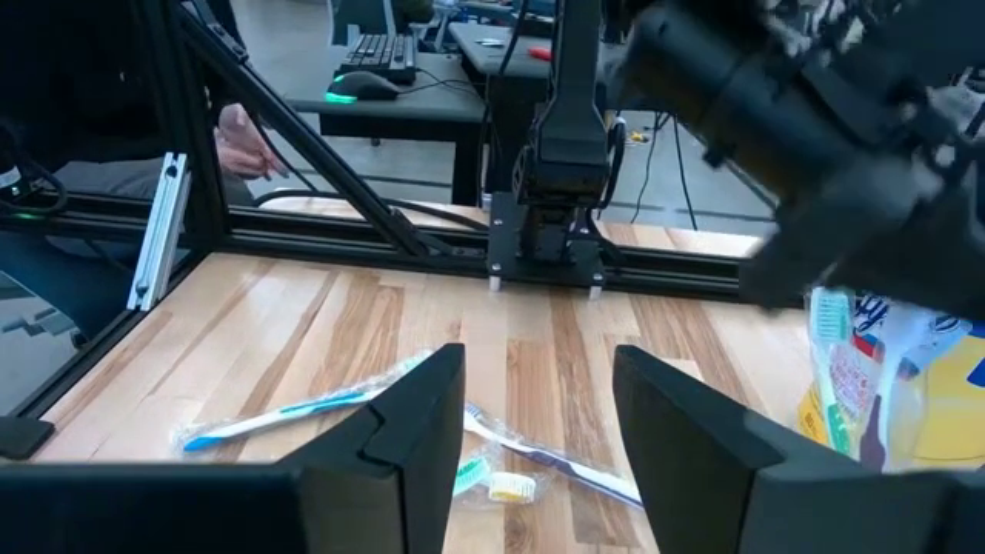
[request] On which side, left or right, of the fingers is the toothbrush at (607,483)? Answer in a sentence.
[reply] Aligning the TCP with the toothbrush at (607,483) requires a shift to the right.
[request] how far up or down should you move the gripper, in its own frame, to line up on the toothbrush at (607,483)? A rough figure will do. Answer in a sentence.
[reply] In the tool frame, the vertical correction needed to align with the toothbrush at (607,483) is 19cm down.
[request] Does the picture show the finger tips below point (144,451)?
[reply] No.
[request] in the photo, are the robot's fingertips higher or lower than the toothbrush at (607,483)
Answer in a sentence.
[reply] The robot's fingertips are higher in the photo.
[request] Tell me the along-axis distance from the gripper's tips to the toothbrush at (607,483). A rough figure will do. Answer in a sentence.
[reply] The approach depth from the fingertips to the toothbrush at (607,483) is about 17cm.
